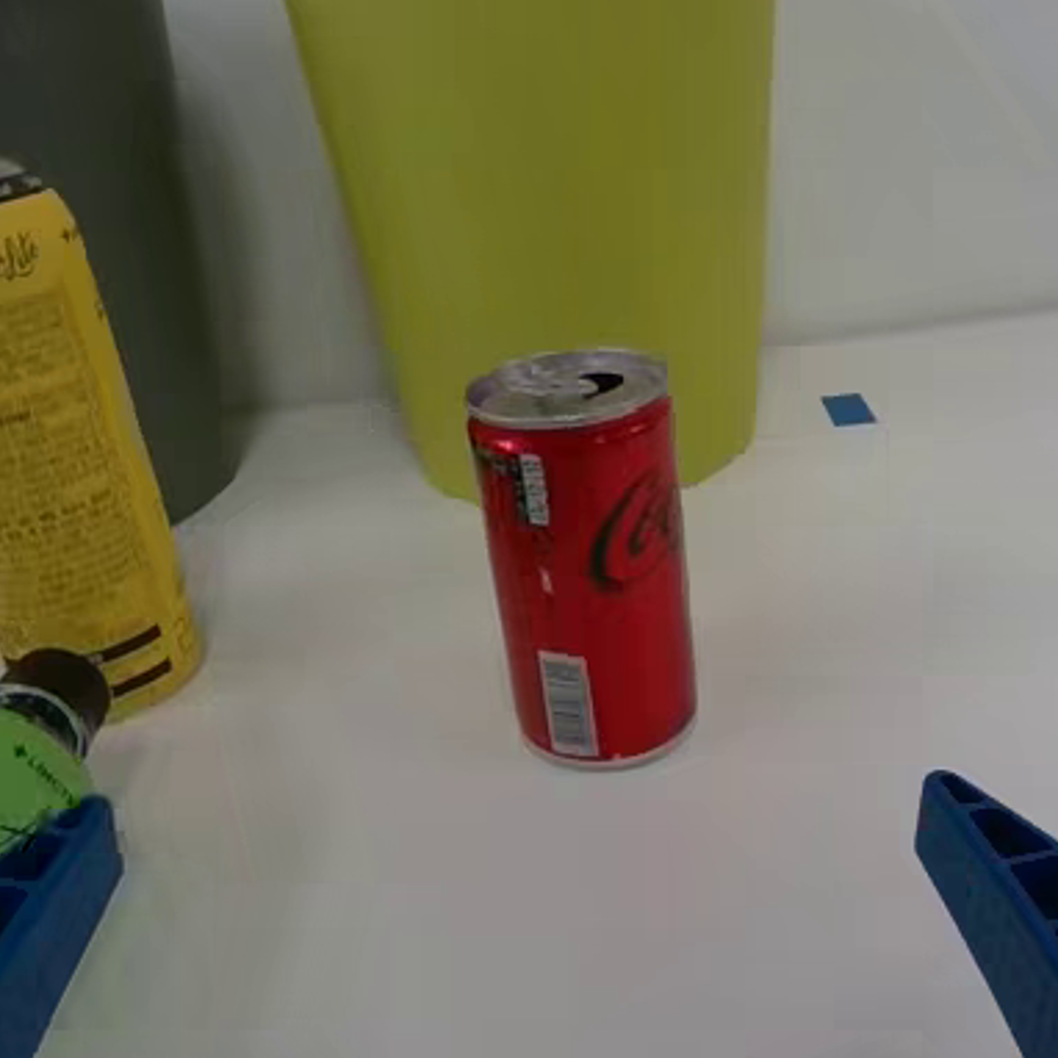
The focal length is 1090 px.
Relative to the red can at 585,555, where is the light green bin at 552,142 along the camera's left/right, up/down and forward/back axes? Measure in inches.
Left: 0.2 inches / up: 5.4 inches / forward: 4.3 inches.
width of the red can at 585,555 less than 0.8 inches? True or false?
False.
